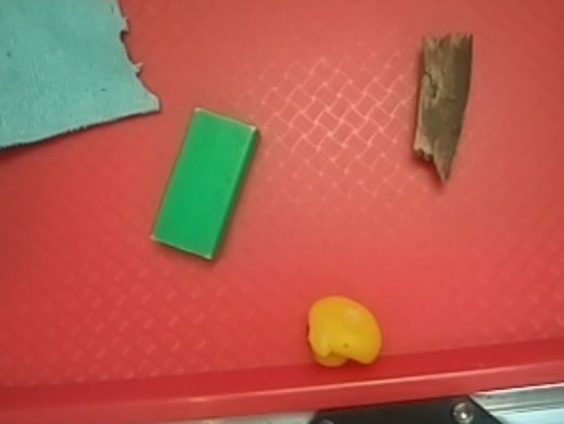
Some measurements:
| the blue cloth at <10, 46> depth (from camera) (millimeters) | 275 |
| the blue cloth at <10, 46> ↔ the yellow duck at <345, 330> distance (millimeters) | 198 |
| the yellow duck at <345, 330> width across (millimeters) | 31 |
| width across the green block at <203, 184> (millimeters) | 30 |
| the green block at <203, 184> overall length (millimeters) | 61 |
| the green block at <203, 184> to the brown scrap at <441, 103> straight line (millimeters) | 109 |
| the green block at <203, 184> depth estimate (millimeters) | 269 |
